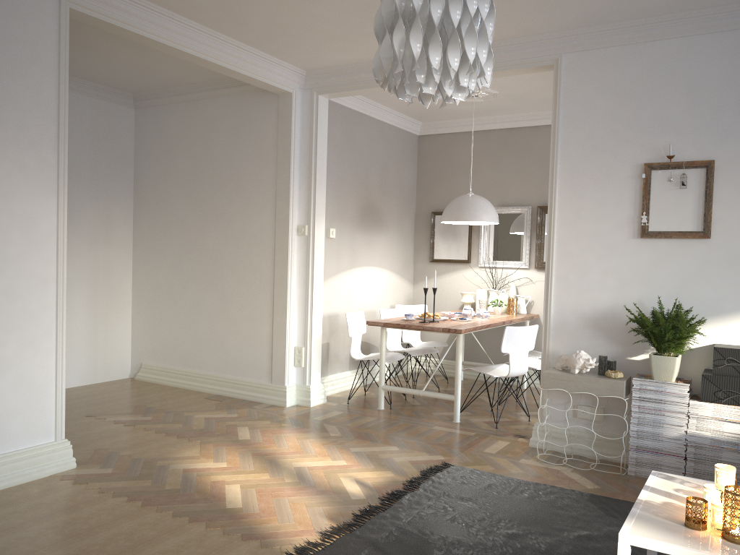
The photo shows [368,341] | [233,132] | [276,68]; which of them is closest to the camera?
[276,68]

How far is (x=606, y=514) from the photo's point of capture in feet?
10.6

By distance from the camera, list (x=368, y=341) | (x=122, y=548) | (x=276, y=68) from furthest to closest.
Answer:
1. (x=368, y=341)
2. (x=276, y=68)
3. (x=122, y=548)

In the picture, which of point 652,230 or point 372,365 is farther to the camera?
point 372,365

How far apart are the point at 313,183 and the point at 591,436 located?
291 centimetres

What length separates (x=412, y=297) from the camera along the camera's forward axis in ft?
23.9

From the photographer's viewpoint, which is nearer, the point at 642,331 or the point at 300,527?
the point at 300,527

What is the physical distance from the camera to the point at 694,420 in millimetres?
3693

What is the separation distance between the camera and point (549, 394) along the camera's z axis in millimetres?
4378

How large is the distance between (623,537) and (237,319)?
14.2 feet

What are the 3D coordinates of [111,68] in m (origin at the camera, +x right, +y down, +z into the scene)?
(-2.16, -1.83, 5.36)

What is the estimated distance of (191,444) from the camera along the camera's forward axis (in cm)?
424

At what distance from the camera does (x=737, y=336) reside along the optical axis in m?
3.79

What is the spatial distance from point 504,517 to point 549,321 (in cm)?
159

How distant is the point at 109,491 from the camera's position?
11.0ft

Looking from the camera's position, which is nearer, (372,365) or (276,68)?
(276,68)

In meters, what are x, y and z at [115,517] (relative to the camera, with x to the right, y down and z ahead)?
(-1.21, 1.09, 3.03)

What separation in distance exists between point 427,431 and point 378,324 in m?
0.98

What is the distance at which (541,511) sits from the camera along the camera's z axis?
10.7 ft

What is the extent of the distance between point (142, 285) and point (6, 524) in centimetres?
361

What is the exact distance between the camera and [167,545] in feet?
9.07

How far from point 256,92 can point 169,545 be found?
12.9ft

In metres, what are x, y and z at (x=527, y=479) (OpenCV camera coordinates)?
(0.92, 1.12, 3.74)
